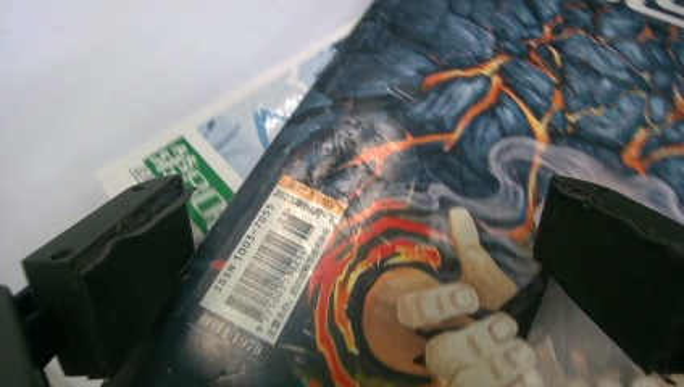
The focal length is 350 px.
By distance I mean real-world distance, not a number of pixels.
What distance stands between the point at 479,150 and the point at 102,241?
0.100 m

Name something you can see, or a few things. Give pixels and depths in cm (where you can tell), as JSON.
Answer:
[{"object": "blue magazine", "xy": [387, 184], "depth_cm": 10.0}, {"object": "white magazine", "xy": [184, 173]}]

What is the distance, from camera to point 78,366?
0.197ft

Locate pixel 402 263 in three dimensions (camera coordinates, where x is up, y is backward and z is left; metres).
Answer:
(-0.018, -0.091, -0.016)

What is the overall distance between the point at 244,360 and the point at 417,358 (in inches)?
1.60

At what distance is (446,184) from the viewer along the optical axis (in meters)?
0.101

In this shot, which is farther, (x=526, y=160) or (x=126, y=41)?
(x=126, y=41)

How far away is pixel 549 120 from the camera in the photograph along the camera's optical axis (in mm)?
116

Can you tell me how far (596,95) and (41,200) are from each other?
195 mm

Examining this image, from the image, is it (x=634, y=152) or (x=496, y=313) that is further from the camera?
(x=634, y=152)

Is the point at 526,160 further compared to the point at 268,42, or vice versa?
the point at 268,42

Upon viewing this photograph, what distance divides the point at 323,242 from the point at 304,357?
0.028m

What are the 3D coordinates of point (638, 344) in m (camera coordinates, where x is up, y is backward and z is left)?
(-0.029, -0.067, -0.057)

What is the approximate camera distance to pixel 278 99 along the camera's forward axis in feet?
0.417

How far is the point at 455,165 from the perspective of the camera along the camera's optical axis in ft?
0.342

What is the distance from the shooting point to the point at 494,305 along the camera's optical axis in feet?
0.287

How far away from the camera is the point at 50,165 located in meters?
0.121

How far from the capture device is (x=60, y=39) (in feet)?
0.480
